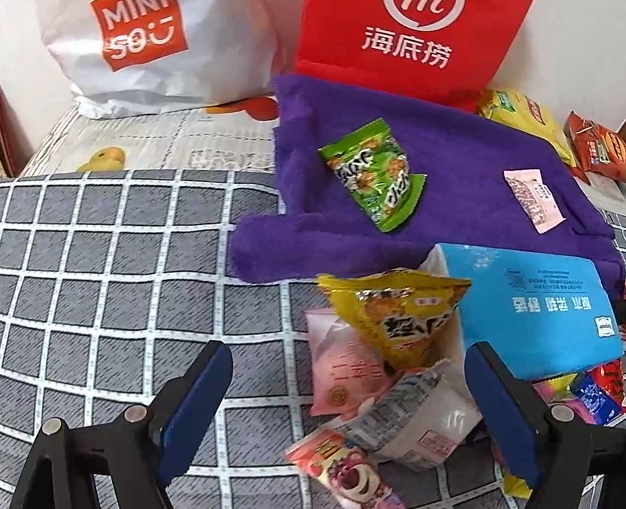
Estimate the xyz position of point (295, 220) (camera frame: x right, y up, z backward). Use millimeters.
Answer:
(-10, 19, -190)

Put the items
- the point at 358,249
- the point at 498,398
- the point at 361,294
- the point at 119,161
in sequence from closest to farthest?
the point at 498,398
the point at 361,294
the point at 358,249
the point at 119,161

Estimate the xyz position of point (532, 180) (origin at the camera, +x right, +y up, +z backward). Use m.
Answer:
(0.239, 0.082, -0.298)

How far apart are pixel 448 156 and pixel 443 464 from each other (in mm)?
290

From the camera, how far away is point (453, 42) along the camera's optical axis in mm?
274

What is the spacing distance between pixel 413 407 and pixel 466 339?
0.141 ft

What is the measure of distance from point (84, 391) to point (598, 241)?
466 mm

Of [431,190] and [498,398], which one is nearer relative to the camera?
[498,398]

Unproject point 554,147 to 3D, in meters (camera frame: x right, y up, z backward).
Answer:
(0.341, 0.157, -0.361)

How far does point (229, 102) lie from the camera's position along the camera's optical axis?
329mm

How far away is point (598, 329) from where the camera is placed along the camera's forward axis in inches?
6.17

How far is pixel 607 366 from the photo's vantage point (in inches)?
7.05

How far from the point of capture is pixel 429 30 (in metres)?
0.267

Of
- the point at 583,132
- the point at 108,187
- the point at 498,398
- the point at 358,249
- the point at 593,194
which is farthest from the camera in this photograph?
the point at 583,132

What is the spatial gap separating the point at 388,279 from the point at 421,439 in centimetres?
7.9

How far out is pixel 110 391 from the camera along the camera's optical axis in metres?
0.156

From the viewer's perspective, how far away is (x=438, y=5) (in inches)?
9.51

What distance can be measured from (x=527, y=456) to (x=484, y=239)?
0.762 ft

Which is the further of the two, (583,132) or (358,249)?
(583,132)

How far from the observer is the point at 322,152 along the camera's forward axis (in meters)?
0.261

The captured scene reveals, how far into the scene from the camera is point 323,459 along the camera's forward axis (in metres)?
0.144

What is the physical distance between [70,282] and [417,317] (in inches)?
8.89

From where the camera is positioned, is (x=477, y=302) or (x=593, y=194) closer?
(x=477, y=302)
